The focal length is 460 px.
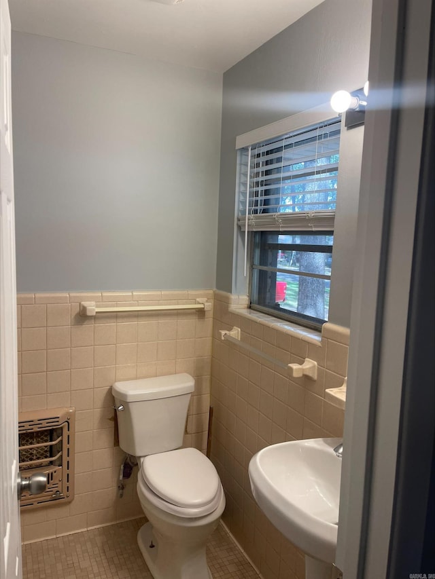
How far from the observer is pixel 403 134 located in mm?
500

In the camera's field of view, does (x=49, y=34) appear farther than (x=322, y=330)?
Yes

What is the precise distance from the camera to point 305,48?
1862 mm

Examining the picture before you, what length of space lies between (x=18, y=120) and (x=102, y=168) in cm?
43

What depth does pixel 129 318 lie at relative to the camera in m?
2.45

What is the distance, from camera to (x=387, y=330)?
52 centimetres

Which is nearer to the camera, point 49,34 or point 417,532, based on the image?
point 417,532

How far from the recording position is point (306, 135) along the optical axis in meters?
1.95

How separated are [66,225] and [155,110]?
77 centimetres

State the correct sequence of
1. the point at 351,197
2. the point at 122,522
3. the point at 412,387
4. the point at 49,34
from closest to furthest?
the point at 412,387, the point at 351,197, the point at 49,34, the point at 122,522

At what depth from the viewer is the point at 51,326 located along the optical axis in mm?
2275

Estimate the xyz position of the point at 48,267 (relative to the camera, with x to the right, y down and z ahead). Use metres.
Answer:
(-0.84, -0.11, 2.27)

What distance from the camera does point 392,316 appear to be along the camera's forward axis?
52cm

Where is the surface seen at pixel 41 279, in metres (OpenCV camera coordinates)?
(-0.87, -0.05, 2.25)

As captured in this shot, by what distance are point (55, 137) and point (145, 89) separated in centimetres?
53

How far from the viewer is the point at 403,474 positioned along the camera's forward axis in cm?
52

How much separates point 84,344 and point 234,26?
167 cm

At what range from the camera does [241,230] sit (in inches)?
96.3

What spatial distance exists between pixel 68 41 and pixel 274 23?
98 centimetres

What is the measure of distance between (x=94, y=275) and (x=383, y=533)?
80.3 inches

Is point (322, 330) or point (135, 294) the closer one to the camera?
point (322, 330)

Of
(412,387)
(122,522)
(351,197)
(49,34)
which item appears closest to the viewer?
(412,387)

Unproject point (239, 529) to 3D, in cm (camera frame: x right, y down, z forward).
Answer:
(12, 126, 239)
